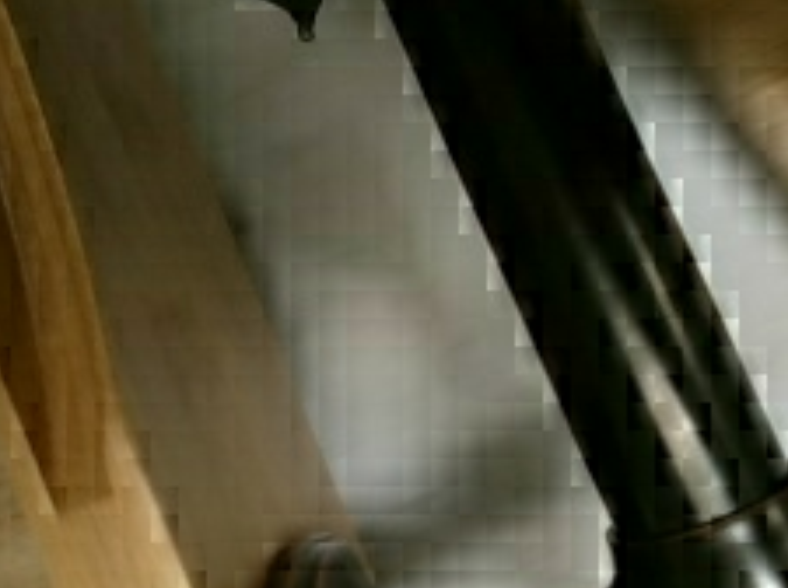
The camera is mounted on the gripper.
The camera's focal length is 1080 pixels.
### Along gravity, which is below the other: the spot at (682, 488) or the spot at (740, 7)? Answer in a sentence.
Of the spot at (682, 488) and the spot at (740, 7), the spot at (740, 7) is lower.

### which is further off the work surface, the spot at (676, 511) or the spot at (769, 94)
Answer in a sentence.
Of the spot at (676, 511) and the spot at (769, 94), the spot at (676, 511) is higher.

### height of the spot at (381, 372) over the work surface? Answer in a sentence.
The spot at (381, 372) is 0.0 centimetres above the work surface.

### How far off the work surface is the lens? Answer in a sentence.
The camera is 21.7 centimetres above the work surface.

